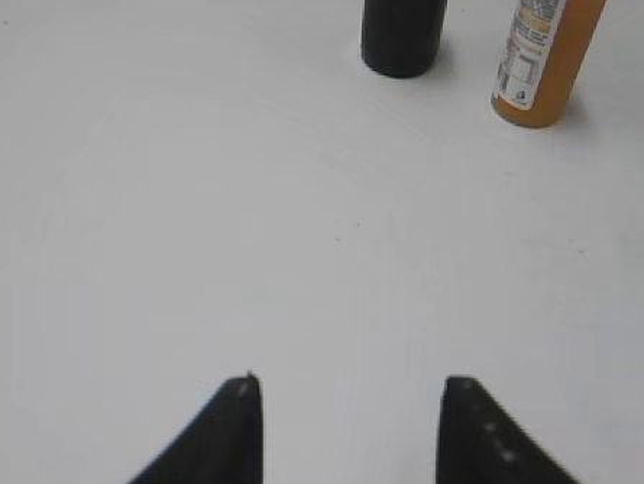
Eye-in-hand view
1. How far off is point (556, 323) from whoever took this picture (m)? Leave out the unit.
0.409
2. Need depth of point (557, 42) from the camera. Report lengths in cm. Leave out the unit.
45.8
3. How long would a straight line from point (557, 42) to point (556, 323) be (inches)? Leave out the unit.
7.2
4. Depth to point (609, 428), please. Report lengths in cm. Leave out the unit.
36.9
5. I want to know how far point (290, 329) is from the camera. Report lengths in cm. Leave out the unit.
40.0
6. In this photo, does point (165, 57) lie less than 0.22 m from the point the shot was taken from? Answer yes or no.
no
